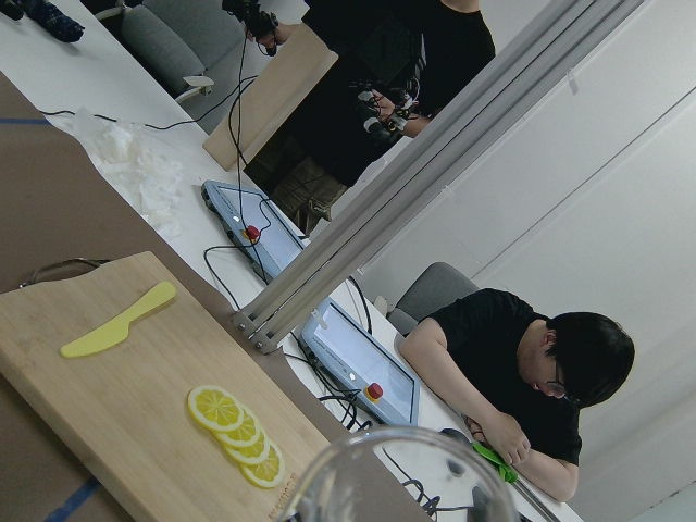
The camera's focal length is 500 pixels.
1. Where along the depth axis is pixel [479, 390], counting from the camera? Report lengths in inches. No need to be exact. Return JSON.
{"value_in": 51}
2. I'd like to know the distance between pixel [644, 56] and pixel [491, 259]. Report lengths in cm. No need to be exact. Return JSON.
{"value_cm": 109}
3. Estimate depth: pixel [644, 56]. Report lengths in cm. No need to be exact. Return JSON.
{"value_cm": 212}
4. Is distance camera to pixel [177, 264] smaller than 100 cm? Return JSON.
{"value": true}
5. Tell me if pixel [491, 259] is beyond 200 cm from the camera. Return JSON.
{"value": true}
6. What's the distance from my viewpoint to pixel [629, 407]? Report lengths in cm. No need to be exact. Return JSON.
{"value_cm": 235}
